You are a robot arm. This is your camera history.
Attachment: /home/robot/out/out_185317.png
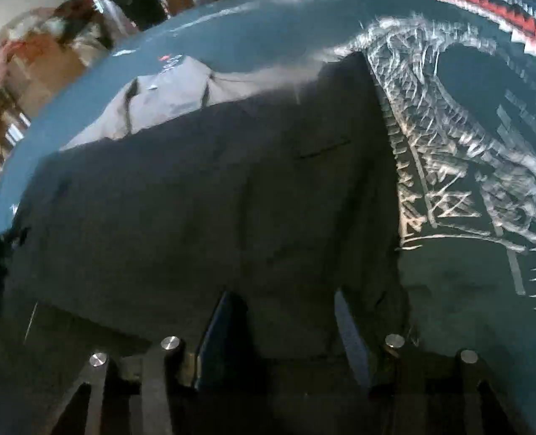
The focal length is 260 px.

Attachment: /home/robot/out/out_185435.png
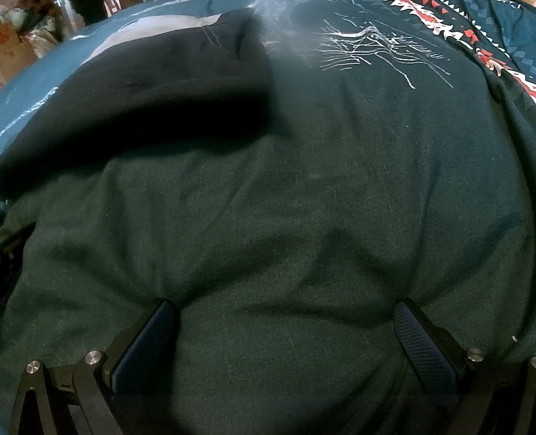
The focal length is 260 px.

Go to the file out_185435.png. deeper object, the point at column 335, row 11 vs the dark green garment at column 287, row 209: The point at column 335, row 11
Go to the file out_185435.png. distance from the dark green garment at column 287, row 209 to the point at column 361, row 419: 8.5 centimetres
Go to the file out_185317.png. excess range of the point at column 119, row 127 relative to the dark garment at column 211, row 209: 10.4 centimetres
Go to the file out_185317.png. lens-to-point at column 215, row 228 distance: 14.9 centimetres
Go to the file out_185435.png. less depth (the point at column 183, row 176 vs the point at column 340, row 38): The point at column 183, row 176
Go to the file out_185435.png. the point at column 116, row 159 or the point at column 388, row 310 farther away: The point at column 116, row 159
